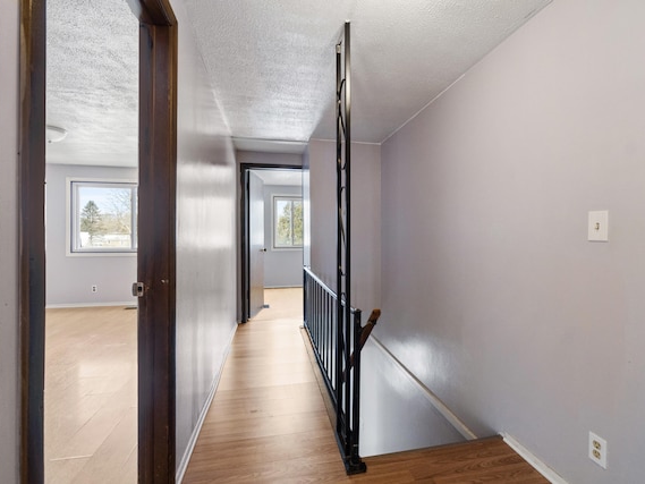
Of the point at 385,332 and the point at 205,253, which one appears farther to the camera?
the point at 385,332

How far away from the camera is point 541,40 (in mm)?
1438

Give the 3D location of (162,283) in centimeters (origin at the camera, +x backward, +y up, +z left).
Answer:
(-131, -17, 65)

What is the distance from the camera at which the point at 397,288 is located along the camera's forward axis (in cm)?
314

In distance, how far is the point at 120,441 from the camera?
5.93 feet

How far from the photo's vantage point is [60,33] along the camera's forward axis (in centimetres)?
175

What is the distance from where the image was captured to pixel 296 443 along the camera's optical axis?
1.69 m

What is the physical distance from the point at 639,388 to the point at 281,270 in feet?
20.3

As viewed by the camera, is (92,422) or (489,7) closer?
(489,7)

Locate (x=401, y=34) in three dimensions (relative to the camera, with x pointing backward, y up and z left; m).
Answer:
(-1.64, 1.12, -0.43)

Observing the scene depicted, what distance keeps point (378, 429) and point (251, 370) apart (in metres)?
1.61

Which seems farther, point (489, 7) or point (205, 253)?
point (205, 253)

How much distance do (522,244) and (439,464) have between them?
1168mm

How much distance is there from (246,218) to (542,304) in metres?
3.38

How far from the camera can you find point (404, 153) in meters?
2.98

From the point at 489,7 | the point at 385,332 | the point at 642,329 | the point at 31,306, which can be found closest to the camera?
the point at 31,306

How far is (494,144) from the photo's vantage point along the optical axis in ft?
5.72

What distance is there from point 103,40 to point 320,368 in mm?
2629

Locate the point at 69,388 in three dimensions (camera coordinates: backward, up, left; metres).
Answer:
(-2.43, -1.10, 1.89)

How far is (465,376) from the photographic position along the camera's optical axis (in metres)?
1.99

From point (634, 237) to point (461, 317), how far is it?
1124 millimetres

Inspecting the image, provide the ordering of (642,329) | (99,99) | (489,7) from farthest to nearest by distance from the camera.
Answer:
1. (99,99)
2. (489,7)
3. (642,329)

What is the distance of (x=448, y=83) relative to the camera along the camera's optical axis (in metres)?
2.15
